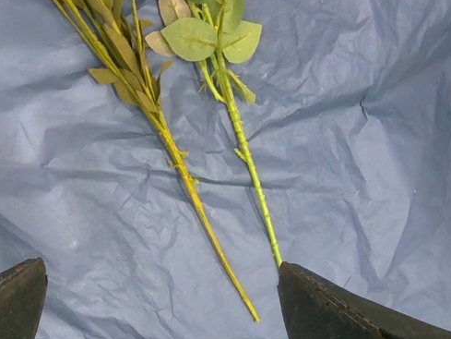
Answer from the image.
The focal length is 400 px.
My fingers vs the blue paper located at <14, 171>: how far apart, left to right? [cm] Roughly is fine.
Left: 11 centimetres.

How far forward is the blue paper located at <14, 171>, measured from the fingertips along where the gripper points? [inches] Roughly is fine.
5 inches.

